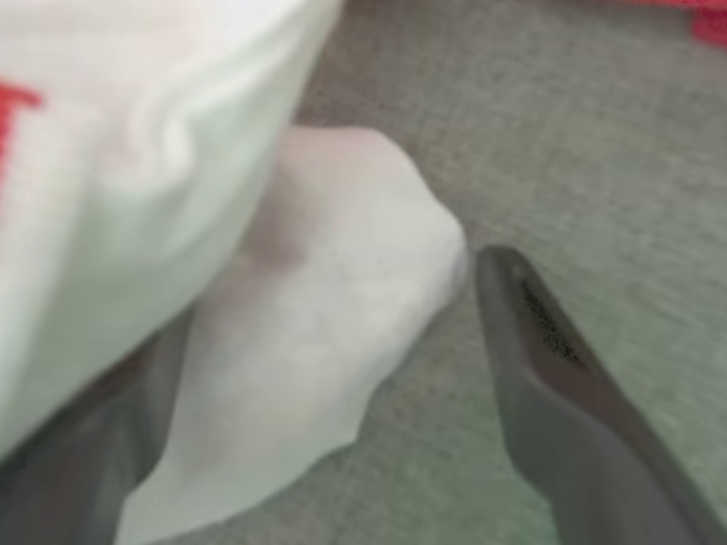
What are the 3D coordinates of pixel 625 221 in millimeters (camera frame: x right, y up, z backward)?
(37, 7, -104)

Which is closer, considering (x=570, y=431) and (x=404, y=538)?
(x=570, y=431)

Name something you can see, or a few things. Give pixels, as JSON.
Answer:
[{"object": "white sleeve", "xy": [46, 70]}]

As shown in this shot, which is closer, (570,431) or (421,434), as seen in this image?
(570,431)

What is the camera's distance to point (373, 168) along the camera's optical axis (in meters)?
0.103

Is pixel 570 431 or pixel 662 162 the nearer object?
pixel 570 431

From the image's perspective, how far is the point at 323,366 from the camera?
3.99 inches

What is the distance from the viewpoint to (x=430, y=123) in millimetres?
106

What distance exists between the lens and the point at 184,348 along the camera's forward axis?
95mm

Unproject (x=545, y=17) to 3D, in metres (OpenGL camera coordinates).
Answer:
(0.027, 0.038, -0.107)

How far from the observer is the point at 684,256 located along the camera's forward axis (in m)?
0.104

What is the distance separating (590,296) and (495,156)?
0.024 meters

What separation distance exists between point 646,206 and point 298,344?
5.3cm

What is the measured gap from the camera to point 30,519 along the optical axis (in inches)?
2.62

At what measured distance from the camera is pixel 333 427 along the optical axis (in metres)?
0.106

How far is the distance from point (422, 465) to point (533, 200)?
4.1 centimetres

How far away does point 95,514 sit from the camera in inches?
2.84

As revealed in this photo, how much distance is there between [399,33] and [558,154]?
0.098 feet
